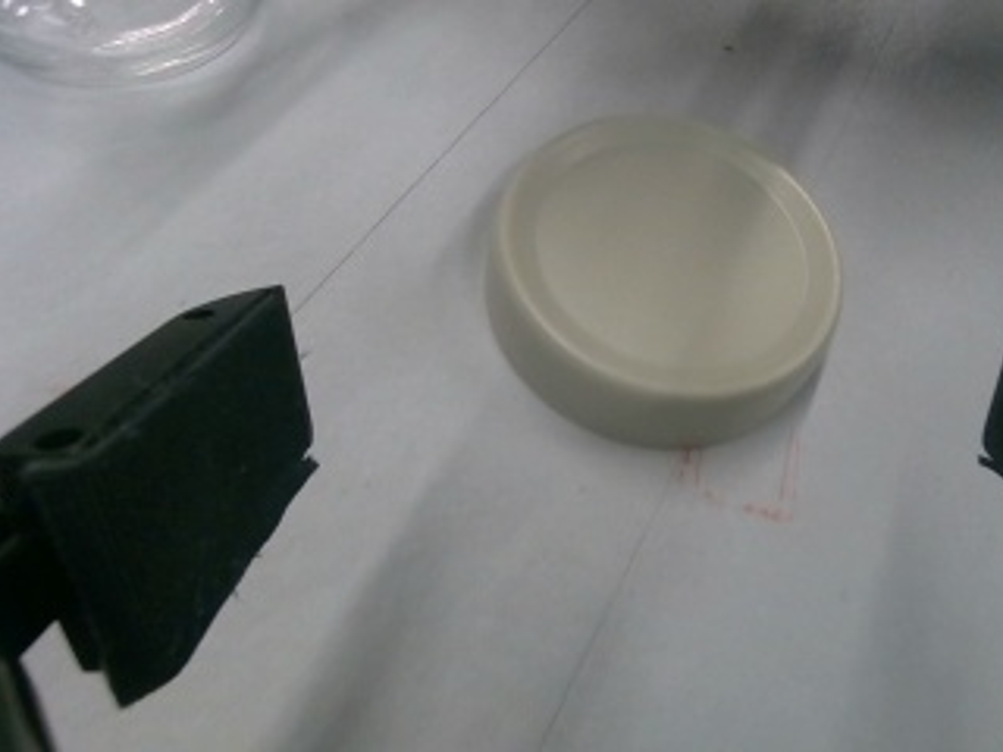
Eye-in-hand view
Measured across, the lid at <666, 277> comes to 7.9 cm.
